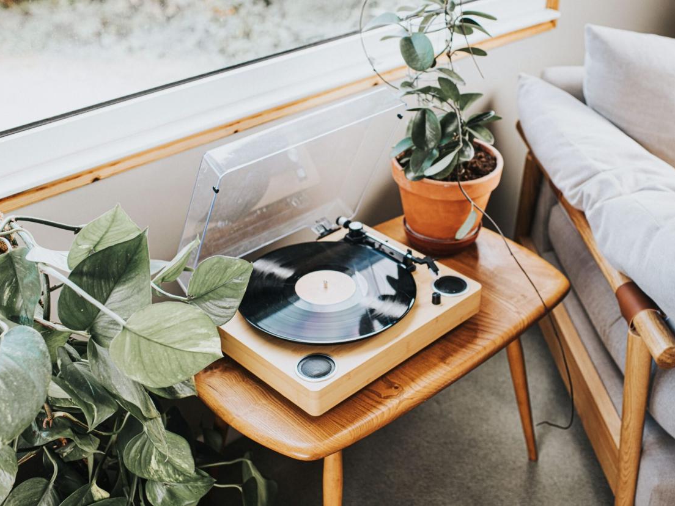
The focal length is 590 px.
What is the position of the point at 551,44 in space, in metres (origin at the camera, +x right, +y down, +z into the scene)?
(0.61, -0.59, 1.68)

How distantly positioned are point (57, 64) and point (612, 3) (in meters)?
1.51

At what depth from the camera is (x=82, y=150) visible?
1.08 meters

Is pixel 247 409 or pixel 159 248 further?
pixel 159 248

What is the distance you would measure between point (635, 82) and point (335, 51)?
0.65 metres

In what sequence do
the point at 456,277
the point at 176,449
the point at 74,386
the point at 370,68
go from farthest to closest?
the point at 370,68 > the point at 456,277 > the point at 176,449 > the point at 74,386

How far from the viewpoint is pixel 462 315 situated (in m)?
1.01

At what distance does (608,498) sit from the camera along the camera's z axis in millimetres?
1358

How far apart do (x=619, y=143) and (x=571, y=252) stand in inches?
13.0

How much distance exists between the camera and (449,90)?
3.55 feet

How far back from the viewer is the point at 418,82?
1.32m

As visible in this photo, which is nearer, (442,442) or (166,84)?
(166,84)

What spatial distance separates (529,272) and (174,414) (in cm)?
73

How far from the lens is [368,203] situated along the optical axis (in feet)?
4.98

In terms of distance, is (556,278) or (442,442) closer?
(556,278)

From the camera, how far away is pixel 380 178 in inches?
59.0

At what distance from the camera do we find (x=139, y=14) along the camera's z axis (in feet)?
3.80

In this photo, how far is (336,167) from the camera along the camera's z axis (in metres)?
1.21

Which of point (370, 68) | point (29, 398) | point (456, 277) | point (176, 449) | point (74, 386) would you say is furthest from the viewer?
point (370, 68)

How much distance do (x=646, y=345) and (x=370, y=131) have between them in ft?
2.11

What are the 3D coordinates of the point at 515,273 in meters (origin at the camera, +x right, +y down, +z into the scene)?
(0.34, 0.04, 1.15)

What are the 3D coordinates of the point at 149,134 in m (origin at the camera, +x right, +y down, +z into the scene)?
(-0.36, -0.22, 1.13)

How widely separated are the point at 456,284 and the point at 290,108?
1.75ft
